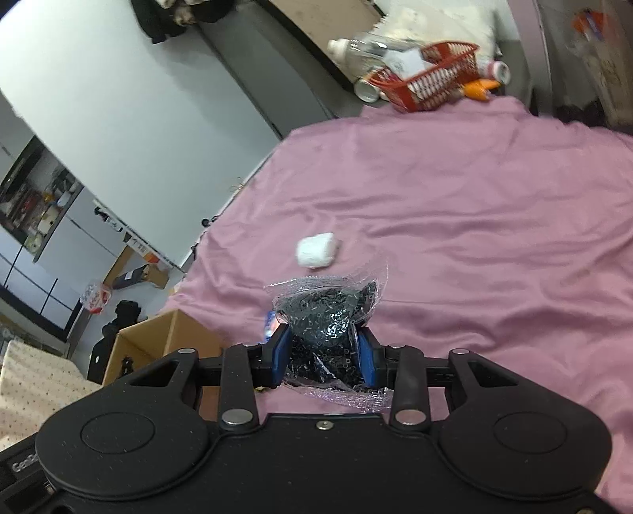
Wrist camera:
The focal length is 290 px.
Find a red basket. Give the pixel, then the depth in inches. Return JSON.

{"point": [431, 81], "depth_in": 15.9}

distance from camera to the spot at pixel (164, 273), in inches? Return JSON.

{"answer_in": 58.4}

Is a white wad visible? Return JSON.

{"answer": true}

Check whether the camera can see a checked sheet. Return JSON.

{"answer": false}

